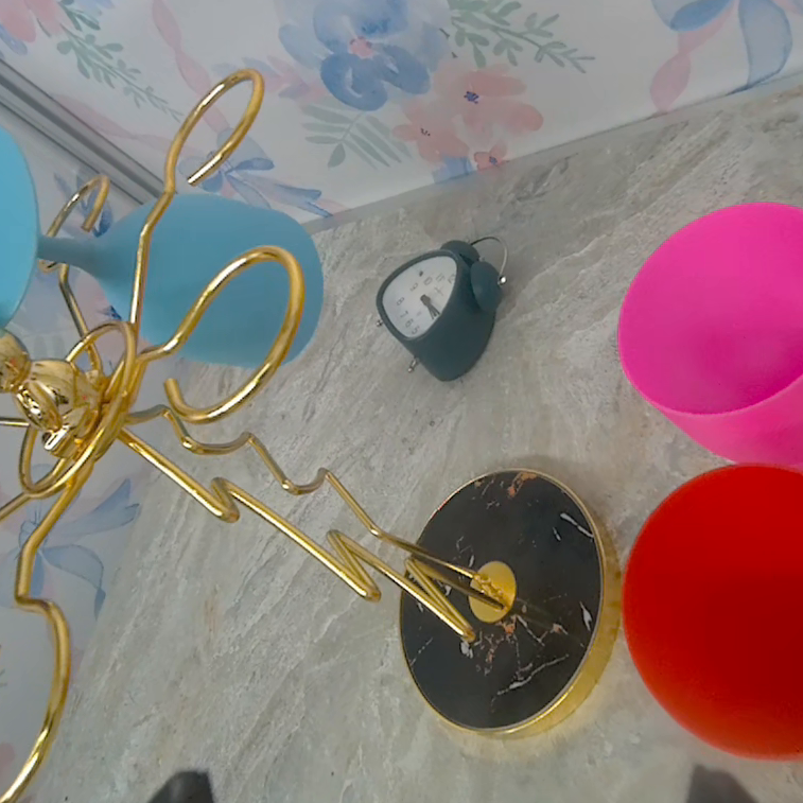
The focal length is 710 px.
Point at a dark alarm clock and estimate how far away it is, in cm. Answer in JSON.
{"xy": [441, 295], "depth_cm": 53.9}
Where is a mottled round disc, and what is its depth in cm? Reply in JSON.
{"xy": [512, 525], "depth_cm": 45.8}
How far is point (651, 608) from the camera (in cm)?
24.3
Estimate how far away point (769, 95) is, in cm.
49.2
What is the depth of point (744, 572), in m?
0.266
